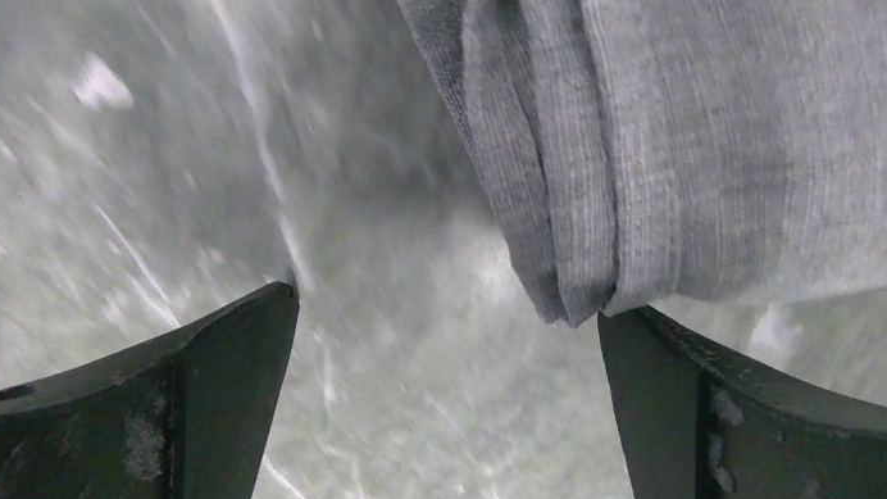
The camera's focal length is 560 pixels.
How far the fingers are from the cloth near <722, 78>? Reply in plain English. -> The Euclidean distance from the gripper fingertips to the cloth near <722, 78> is 9 cm.
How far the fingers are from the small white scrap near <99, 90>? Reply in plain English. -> The Euclidean distance from the gripper fingertips to the small white scrap near <99, 90> is 10 cm.
